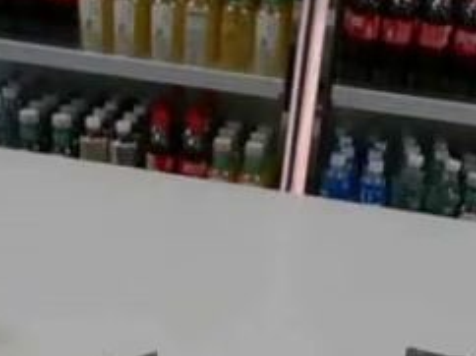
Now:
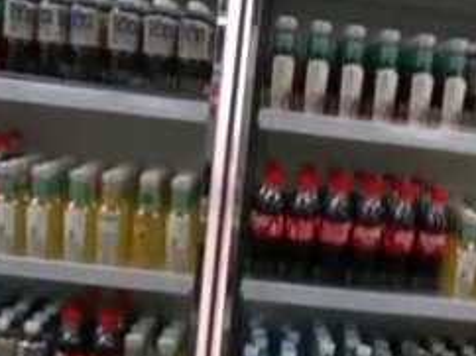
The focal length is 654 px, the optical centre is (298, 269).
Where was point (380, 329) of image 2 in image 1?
[471, 142]
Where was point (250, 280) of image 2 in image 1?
[342, 85]
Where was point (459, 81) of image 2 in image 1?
out of view
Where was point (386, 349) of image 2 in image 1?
[475, 164]
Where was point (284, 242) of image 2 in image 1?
[379, 46]
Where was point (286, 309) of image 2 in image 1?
[375, 118]
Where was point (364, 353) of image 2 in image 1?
[453, 167]
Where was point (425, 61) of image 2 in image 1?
out of view
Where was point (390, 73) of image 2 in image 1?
out of view
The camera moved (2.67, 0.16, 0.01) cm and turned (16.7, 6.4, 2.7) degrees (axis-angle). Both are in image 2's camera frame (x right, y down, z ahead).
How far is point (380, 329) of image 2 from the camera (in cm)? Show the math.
Same point in image 1: (471, 142)
Lens distortion: small
Corrected for the turn = (471, 142) rotated by (-16.7, -6.4, -2.7) degrees = (391, 329)
Disparity in x = 391 - 380 = 11 px
Pixels from centre = 391 - 298 = 93 px
Depth = (focal length × move right - pixels from centre × move ahead) / disparity = (654 × 2.67 - 93 × 0.01) / 11 = (1746.18 - 0.93) / 11 = 1745.25 / 11 = 158.7 cm
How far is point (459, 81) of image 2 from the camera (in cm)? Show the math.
Same point in image 1: out of view, so can't triangulate
Depth ≈ 136.4 cm
